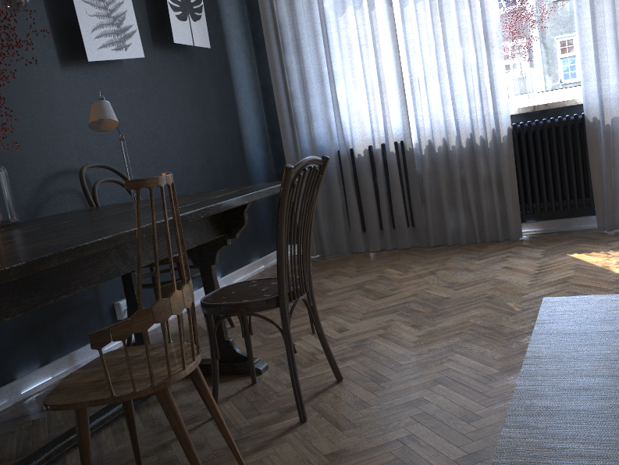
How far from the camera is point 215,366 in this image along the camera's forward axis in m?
2.33

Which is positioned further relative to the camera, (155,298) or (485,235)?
(485,235)

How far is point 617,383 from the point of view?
6.79ft

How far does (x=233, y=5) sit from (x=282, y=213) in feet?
10.8

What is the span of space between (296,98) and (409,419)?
3.30 m

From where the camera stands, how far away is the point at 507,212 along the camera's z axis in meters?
4.46

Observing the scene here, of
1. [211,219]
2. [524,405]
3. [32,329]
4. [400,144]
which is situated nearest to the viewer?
[524,405]

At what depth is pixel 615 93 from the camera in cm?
413

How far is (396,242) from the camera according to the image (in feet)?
15.9

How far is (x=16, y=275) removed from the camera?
55.8 inches

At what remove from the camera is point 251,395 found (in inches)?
98.3

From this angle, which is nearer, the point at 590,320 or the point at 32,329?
the point at 590,320

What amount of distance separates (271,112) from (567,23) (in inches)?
84.0

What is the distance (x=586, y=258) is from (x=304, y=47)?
2.39 metres

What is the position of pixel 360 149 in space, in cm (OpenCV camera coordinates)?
(35, -57, 480)

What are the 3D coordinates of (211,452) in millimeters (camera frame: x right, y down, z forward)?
(-297, 663, 2075)

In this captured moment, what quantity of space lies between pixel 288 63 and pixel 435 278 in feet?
6.64

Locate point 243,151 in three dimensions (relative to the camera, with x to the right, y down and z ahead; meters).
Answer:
(-0.47, -0.57, 4.89)

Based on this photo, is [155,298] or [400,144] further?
[400,144]

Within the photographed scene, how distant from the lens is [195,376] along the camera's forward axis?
6.08 feet

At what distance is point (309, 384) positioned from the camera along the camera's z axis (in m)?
2.50

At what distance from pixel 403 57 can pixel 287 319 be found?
9.34 ft

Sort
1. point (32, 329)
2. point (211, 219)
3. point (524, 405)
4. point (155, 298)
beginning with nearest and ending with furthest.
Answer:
point (524, 405), point (211, 219), point (32, 329), point (155, 298)
